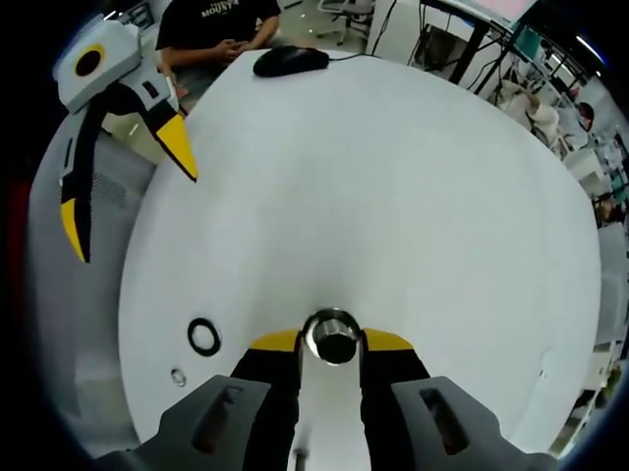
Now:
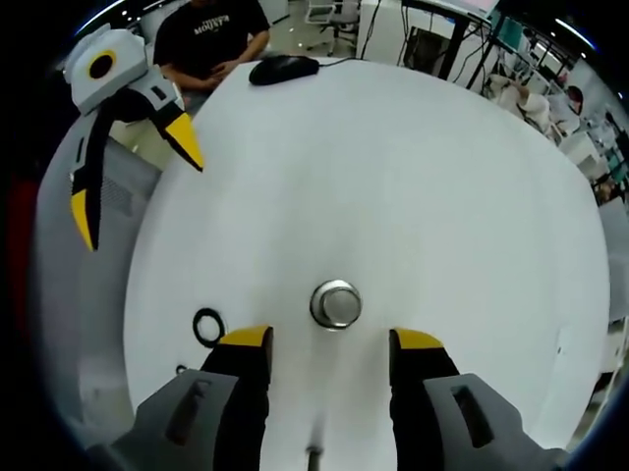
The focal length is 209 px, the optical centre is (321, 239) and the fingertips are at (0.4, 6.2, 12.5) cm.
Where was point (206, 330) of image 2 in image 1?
[201, 339]
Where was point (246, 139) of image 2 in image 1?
[245, 138]
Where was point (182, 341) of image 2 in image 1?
[177, 349]
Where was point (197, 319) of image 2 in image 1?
[191, 328]
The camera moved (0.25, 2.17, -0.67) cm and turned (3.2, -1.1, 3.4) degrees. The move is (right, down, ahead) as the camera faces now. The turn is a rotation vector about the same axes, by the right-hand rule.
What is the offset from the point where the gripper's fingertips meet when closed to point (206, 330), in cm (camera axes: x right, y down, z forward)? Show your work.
In image 1: (201, 339)
Lens distortion: too large to triangulate
Depth by eye ≈ 14.9 cm
Right of the camera ≈ -10.0 cm
Down from the camera ≈ 7.9 cm
From the fingertips = (right, down, depth) - fingertips = (-10.0, 7.9, 14.9) - (0.4, 6.2, 12.5) = (-10.4, 1.7, 2.4) cm
Would the fingertips close on that exact spot? no
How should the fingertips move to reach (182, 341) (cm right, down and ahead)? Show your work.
In image 1: (177, 349)
Lens distortion: too large to triangulate
Depth by eye ≈ 14.5 cm
Right of the camera ≈ -13.0 cm
Down from the camera ≈ 9.5 cm
From the fingertips = (right, down, depth) - fingertips = (-13.0, 9.5, 14.5) - (0.4, 6.2, 12.5) = (-13.4, 3.3, 2.0) cm
Would the fingertips close on that exact spot? no
